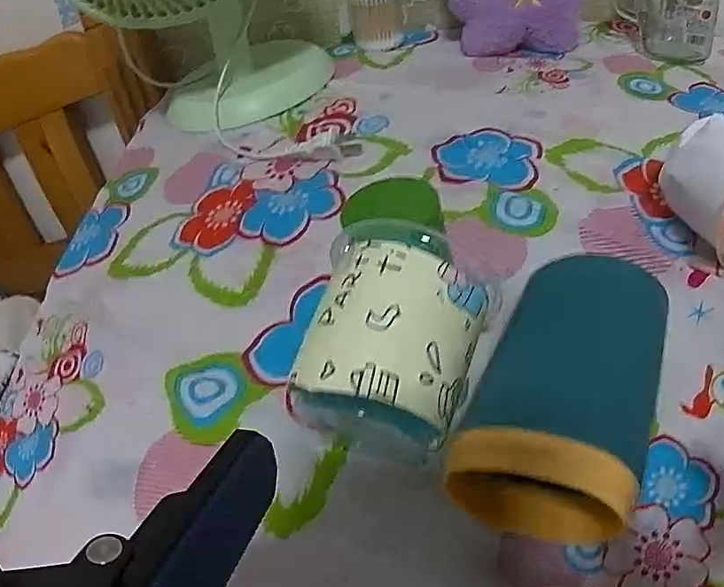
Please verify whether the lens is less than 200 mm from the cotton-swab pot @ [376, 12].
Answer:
nope
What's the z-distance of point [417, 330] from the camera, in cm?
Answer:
19 cm
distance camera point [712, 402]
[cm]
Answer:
20 cm
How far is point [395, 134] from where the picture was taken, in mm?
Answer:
399 mm
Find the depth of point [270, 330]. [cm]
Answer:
28 cm
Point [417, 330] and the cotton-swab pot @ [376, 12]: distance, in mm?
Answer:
435 mm
